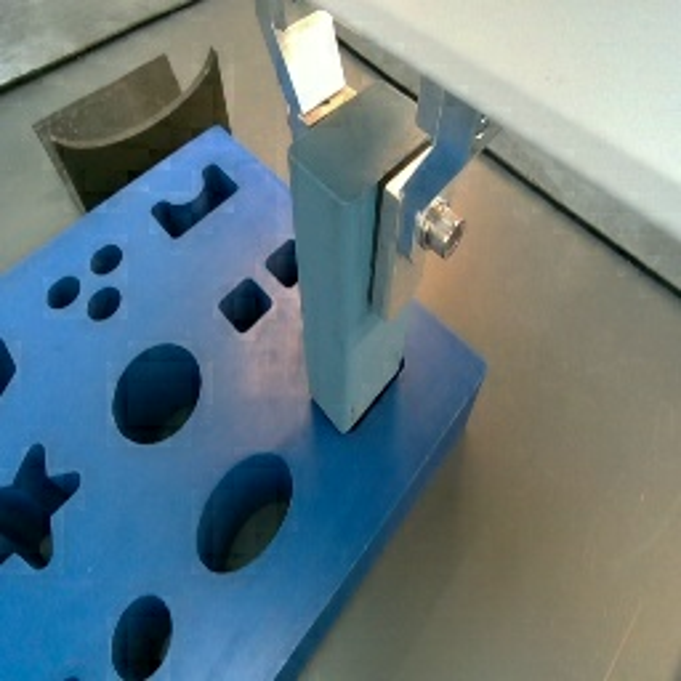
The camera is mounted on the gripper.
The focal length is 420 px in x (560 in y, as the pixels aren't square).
Comparing how far the spot at [152, 22] and the spot at [65, 647] are from the camera, the farther is the spot at [152, 22].
Relative to the camera, the spot at [528, 514] sits at a depth of 22.3 centimeters.
Ranking the spot at [43, 317] and the spot at [270, 650] by depth, the farther comes out as the spot at [43, 317].
Measured point to point, the spot at [65, 647] and the spot at [270, 650] are 7.7 centimeters apart.
The direct distance between the spot at [528, 514] and the spot at [639, 541] works out to 5.7 centimeters.
Comparing the spot at [639, 541] with the spot at [328, 583], the object at greater depth is the spot at [639, 541].
